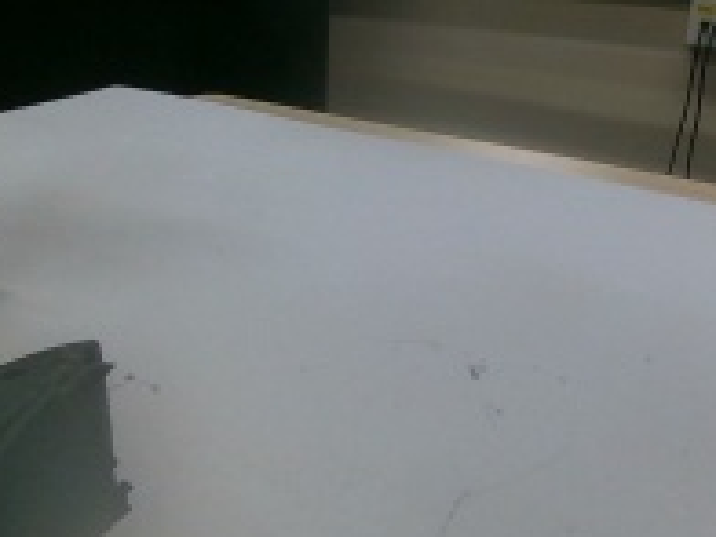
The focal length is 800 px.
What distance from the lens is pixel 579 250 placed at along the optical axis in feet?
1.198

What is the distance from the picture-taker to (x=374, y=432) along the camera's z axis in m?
0.239

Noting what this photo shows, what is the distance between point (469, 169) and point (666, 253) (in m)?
0.148

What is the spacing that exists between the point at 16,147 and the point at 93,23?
61.8cm

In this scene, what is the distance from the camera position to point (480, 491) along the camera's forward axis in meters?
0.213

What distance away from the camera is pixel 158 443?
0.776 ft

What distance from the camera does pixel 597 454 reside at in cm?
22.6

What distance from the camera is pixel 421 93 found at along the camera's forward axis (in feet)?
5.664

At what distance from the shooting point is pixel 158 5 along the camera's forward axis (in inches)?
45.78

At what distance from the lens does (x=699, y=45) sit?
4.572 ft

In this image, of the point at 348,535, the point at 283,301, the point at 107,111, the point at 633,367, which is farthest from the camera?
the point at 107,111

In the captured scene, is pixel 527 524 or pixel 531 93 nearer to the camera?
pixel 527 524

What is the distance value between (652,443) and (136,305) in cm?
20.1

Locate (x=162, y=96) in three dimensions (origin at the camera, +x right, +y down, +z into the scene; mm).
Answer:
(-154, -135, 651)

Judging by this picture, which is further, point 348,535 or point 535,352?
point 535,352

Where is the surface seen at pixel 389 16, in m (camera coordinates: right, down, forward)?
(0.068, -0.528, 1.708)

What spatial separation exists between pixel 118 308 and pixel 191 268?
4.3 cm

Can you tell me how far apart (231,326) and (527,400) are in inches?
4.53

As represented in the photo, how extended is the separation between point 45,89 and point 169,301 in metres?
0.827

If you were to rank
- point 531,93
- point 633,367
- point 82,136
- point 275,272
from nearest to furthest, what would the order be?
point 633,367 < point 275,272 < point 82,136 < point 531,93

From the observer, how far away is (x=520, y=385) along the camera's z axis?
0.857 ft

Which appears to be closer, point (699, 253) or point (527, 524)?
point (527, 524)

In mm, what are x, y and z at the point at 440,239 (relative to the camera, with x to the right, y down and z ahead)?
(40, -13, 379)
